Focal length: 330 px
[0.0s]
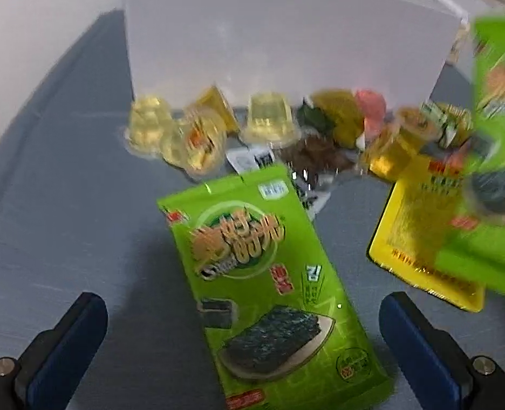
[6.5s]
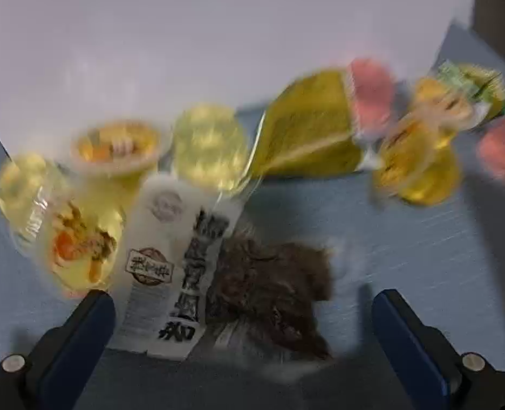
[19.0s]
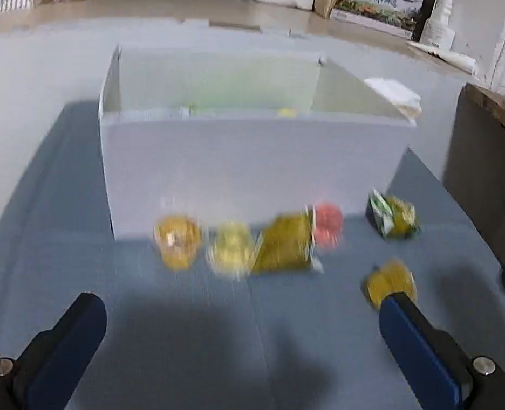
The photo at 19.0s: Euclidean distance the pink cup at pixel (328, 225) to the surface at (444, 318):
0.148 m
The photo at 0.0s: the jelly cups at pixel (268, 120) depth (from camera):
0.234 m
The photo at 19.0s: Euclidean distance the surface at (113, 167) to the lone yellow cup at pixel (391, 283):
0.239 m
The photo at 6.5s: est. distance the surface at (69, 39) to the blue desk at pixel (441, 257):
0.186 m
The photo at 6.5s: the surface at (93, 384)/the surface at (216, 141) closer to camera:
the surface at (93, 384)
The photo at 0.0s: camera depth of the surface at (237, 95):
0.260 m
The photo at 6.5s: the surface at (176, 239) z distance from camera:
0.123 m
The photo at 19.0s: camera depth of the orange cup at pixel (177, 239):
0.253 m
